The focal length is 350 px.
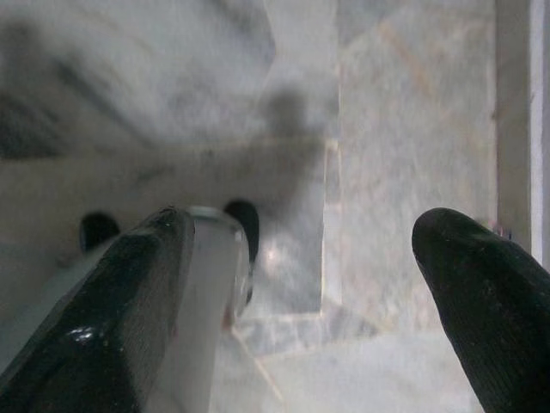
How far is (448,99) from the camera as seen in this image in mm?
632

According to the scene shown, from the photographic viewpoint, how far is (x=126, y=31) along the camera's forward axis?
622 millimetres

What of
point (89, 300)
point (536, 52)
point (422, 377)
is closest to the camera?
point (89, 300)

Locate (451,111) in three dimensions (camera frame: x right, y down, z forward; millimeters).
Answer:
(324, -160, 633)

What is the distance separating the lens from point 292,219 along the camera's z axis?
2.093ft

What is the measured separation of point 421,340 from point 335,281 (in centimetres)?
20.5

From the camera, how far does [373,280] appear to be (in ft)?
2.139

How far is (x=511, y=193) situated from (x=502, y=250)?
65.3cm

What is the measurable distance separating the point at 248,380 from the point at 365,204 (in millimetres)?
399

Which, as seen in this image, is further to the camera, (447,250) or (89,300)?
(447,250)

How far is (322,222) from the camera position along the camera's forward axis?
25.18 inches

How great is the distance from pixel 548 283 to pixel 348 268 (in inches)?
23.74

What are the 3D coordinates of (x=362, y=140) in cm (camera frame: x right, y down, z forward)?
(16.2, -10.7, 63.4)

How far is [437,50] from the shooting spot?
2.062 ft

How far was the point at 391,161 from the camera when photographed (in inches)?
25.10

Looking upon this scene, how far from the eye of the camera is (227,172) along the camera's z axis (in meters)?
0.633

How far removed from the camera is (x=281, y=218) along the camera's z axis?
0.638 metres

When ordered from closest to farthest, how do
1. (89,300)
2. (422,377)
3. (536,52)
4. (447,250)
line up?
(89,300) → (447,250) → (536,52) → (422,377)

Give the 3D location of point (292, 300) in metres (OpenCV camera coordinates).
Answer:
(0.038, 0.185, 0.652)

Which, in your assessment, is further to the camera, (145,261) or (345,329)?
(345,329)

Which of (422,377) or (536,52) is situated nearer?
(536,52)

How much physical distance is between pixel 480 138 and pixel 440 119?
8.3 cm

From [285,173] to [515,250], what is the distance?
0.568 metres
